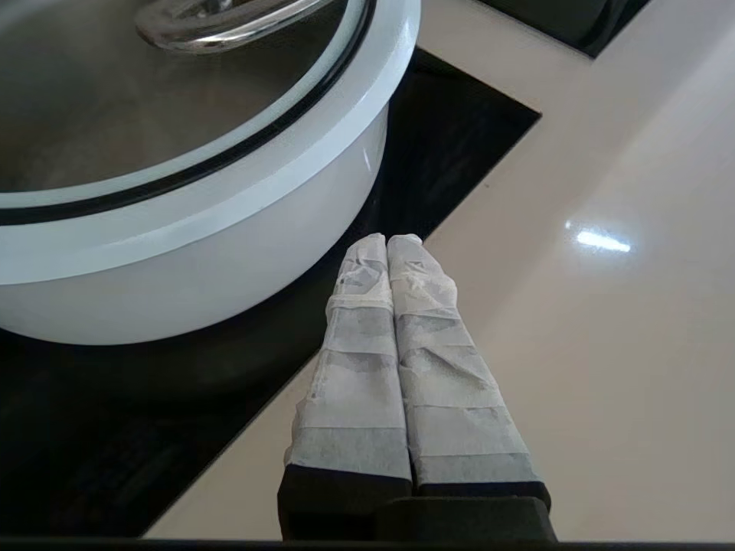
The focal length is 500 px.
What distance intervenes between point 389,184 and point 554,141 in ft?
0.42

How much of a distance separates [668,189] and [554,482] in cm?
21.6

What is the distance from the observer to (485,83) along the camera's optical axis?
0.39 metres

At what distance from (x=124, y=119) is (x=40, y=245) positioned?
8.41 inches

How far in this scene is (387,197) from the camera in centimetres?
33.7

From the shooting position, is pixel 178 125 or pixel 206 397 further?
pixel 178 125

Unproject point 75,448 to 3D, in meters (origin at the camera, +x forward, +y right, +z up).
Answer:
(0.251, -0.153, -0.090)

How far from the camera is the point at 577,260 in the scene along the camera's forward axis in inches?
12.62

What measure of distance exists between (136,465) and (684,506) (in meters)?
0.28

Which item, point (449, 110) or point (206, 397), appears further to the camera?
point (449, 110)

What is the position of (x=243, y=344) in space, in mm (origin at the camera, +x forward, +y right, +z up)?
(284, -72, -40)

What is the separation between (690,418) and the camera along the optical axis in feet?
0.91

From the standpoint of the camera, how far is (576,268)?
318 millimetres

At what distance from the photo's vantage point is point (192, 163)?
193mm

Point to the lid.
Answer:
(46, 115)

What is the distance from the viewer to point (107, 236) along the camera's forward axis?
177 millimetres

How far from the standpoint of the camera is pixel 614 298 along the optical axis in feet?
1.01

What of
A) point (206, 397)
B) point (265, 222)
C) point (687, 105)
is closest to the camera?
point (265, 222)
